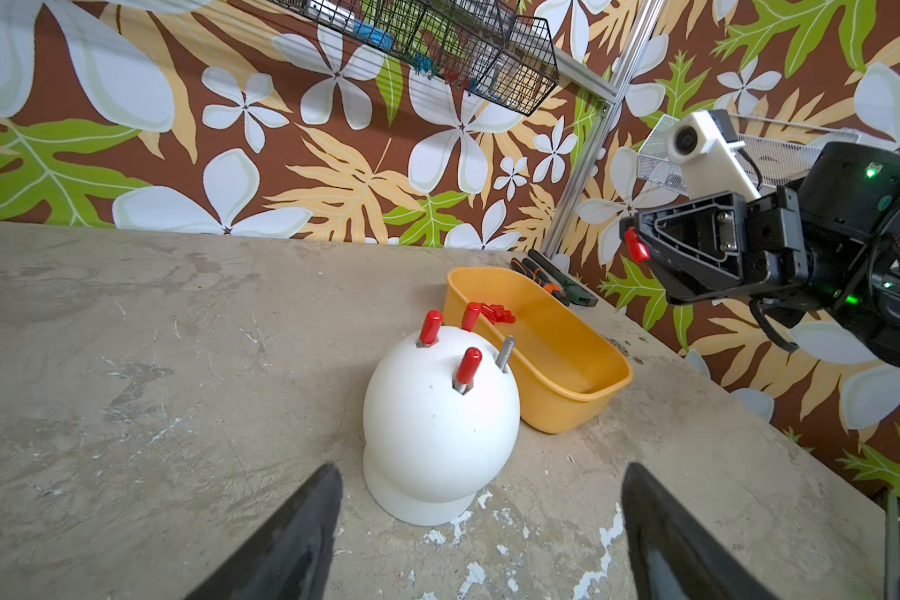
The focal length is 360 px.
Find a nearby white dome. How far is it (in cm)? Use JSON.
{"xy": [439, 427], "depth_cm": 22.3}
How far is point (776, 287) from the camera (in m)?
0.240
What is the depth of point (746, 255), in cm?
24.7
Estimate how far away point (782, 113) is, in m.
0.621
